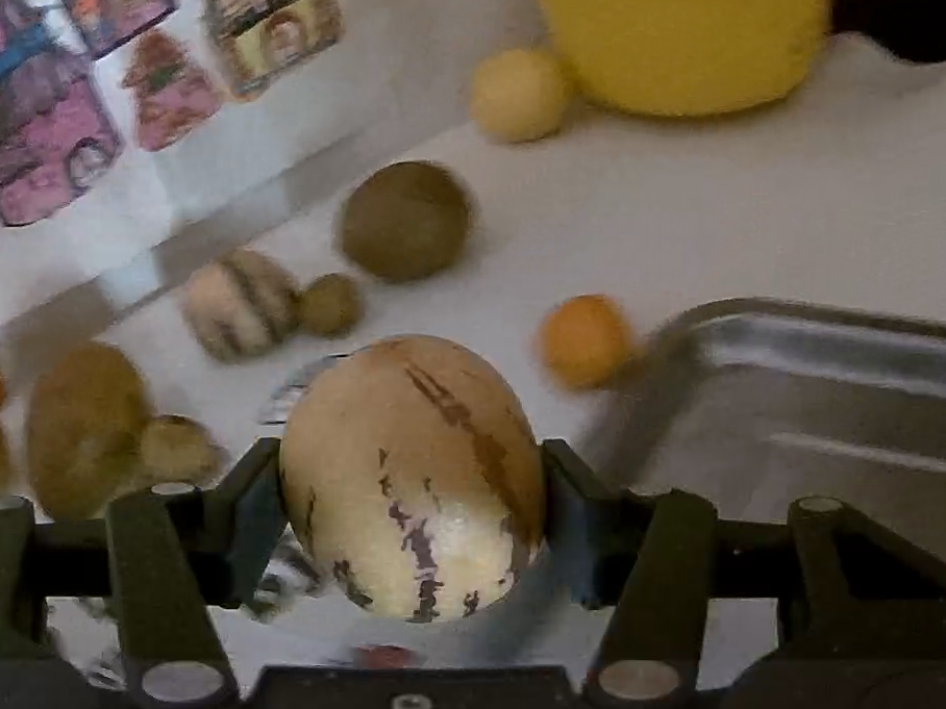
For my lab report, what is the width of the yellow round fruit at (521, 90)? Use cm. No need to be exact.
About 6 cm
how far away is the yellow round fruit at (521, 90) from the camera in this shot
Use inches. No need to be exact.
About 17 in
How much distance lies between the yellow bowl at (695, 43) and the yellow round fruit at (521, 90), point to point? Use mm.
About 107 mm
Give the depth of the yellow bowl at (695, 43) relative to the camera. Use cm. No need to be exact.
About 38 cm
